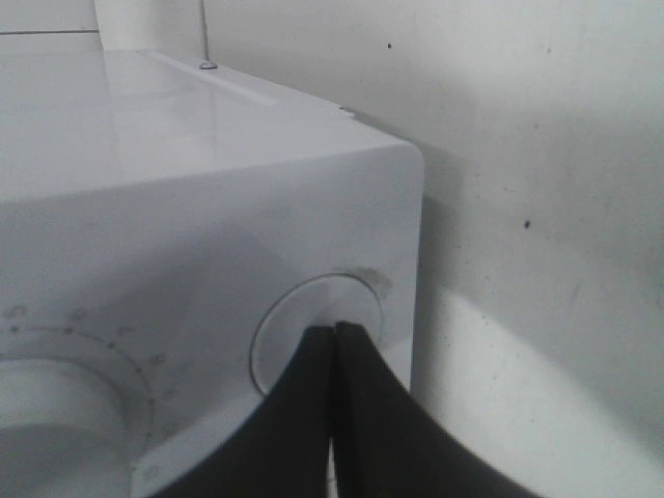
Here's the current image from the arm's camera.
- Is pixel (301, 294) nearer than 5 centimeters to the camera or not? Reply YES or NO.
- NO
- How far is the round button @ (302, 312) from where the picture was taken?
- around 12.1 centimeters
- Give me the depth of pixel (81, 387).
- around 9.1 centimeters
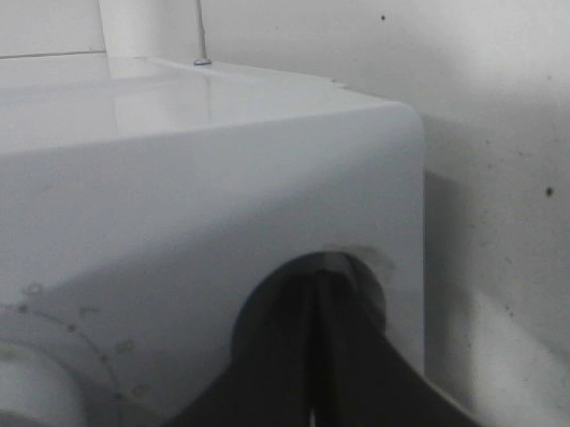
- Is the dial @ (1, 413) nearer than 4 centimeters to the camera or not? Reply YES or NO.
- NO
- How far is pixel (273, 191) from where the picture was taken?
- around 10.1 centimeters
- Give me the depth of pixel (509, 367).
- around 12.9 centimeters
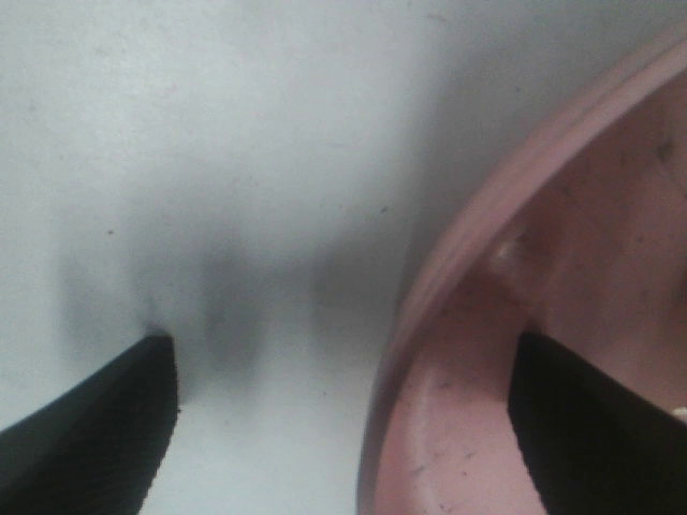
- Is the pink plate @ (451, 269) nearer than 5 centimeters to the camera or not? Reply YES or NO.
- NO
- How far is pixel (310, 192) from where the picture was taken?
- around 11.0 centimeters
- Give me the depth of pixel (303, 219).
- around 11.3 centimeters
